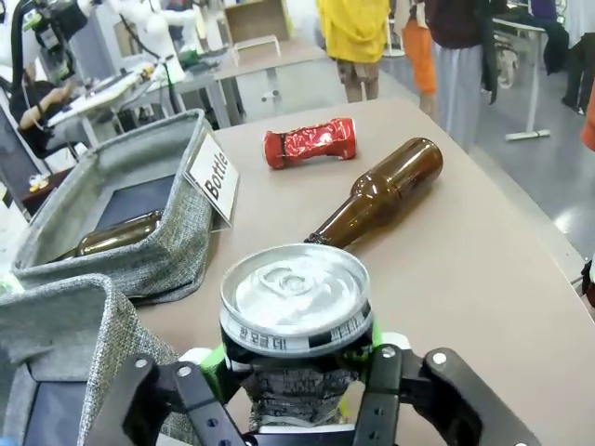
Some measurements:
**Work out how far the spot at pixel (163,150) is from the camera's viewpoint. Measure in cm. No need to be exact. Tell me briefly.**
The spot at pixel (163,150) sits 49 centimetres from the camera.

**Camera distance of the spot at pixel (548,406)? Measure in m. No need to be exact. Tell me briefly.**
The spot at pixel (548,406) is at a depth of 0.16 metres.

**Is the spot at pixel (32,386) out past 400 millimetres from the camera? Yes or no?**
No.

